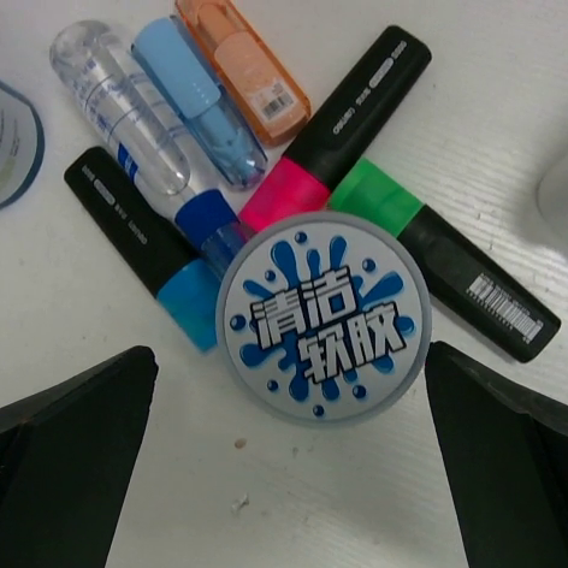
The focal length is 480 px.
Q1. How far off is the pink highlighter near (329, 147) from whoever took this picture? Use millimetres.
A1. 195mm

Q2. Would the blue highlighter near (165, 51) make it through a 9.8mm-wide passage? Return a boolean.
A2. false

Q3. I need the length of the blue highlighter near (165, 51). Use millimetres.
A3. 85mm

Q4. Along the viewing direction, how far away is the blue highlighter near (165, 51)? Use millimetres.
A4. 205mm

Q5. How far is the pink highlighter near (329, 147) from the blue highlighter near (165, 51)? Use millimetres.
A5. 85mm

